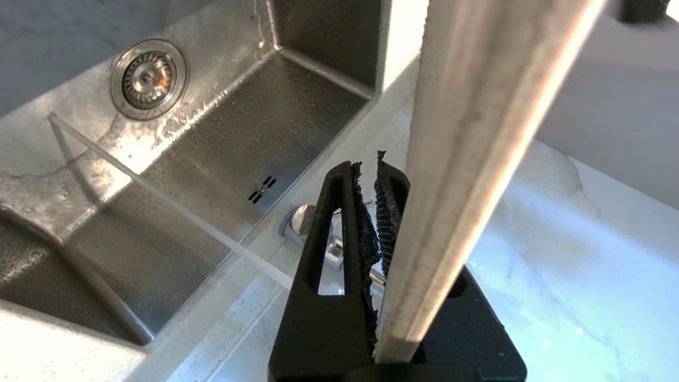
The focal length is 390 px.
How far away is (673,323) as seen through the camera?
1.867ft

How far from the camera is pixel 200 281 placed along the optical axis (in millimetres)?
508

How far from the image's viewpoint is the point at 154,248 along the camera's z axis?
1.726 ft

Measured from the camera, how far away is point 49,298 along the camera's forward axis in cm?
46.9

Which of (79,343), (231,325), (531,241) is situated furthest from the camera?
(531,241)

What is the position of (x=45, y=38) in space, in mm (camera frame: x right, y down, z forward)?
(-299, -155, 389)

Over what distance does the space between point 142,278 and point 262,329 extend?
0.183 m

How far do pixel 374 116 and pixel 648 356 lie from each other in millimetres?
528

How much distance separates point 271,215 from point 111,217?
0.225 m

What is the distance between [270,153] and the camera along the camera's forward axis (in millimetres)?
603

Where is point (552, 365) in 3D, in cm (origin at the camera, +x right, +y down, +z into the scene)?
(29.5, 24.3, 54.8)

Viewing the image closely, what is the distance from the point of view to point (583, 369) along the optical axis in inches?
21.45

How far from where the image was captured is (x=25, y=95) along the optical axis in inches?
15.77

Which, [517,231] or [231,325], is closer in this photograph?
[231,325]

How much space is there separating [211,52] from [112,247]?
0.314 metres

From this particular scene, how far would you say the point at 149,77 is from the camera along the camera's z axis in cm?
51.9

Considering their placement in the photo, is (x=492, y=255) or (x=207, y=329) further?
(x=492, y=255)

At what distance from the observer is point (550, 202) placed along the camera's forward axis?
26.52 inches

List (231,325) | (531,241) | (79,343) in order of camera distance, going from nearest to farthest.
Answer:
1. (79,343)
2. (231,325)
3. (531,241)

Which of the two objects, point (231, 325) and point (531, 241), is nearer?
point (231, 325)

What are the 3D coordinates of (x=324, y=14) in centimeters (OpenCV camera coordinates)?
(-2.3, -26.7, 59.2)

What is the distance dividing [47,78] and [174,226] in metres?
0.231

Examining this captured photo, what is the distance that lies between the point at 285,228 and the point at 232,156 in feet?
0.451
